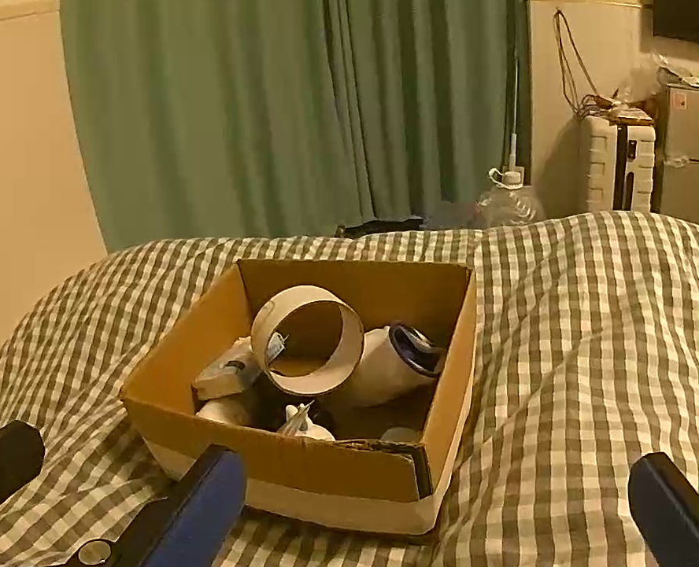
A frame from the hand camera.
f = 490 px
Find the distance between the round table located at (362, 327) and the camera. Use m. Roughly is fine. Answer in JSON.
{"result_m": null}
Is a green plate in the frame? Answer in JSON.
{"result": false}
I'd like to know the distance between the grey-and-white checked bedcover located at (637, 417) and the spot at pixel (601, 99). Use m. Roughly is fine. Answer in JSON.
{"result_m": 1.9}
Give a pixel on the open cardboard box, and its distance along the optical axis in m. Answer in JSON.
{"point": [314, 468], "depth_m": 0.3}
